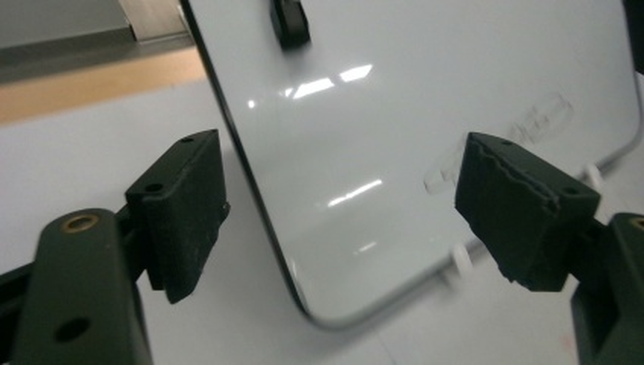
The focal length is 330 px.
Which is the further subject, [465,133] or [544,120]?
[544,120]

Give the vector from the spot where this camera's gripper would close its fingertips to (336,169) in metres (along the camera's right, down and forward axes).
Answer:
(0.004, -0.003, 0.086)

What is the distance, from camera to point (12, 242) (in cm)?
23.5

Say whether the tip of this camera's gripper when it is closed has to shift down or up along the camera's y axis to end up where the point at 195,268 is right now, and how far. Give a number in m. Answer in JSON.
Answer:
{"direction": "down", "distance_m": 0.026}

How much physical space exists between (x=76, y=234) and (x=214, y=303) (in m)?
0.176

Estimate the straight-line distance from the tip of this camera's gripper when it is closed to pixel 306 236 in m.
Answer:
0.088

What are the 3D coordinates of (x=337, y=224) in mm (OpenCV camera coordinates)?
(9, 24, 195)

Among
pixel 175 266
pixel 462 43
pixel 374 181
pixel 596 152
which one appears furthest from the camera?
pixel 596 152

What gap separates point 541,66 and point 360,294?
9.34 inches

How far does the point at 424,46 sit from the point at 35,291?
0.229 m

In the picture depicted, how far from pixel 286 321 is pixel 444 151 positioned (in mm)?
159

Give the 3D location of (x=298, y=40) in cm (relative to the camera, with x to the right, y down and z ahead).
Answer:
(-1.3, -7.7, 17.7)

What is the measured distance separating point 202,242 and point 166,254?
0.042 feet

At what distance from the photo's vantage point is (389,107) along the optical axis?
0.685 ft

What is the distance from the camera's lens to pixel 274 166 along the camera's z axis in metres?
0.179

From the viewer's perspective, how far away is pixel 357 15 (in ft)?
0.648

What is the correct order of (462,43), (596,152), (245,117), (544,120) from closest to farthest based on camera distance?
(245,117) < (462,43) < (544,120) < (596,152)

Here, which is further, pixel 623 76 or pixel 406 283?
pixel 623 76

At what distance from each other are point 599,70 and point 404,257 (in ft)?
0.880

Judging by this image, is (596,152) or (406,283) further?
(596,152)

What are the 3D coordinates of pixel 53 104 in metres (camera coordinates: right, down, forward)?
(-0.287, -0.084, 0.350)

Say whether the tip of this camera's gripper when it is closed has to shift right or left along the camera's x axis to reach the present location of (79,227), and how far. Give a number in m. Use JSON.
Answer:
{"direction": "left", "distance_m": 0.057}

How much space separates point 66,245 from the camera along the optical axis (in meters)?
0.064

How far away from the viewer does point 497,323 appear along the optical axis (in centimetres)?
23.6

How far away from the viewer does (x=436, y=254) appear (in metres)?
0.225

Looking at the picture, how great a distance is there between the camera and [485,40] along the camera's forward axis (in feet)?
0.797

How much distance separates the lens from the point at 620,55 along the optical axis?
31.6 centimetres
